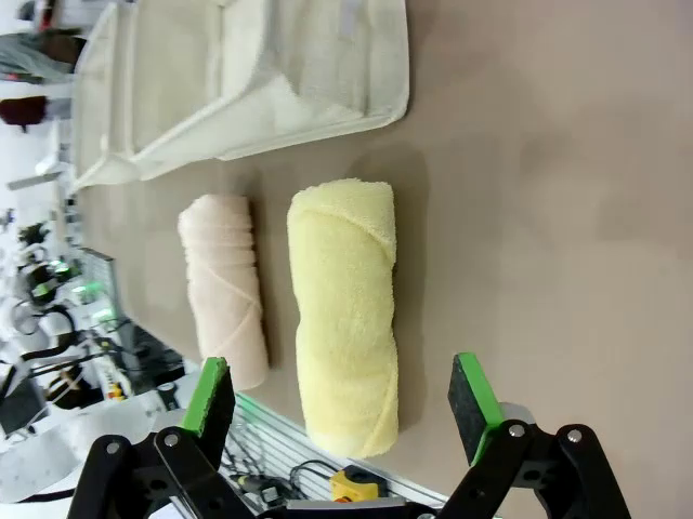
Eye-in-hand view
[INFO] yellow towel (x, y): [344, 308]
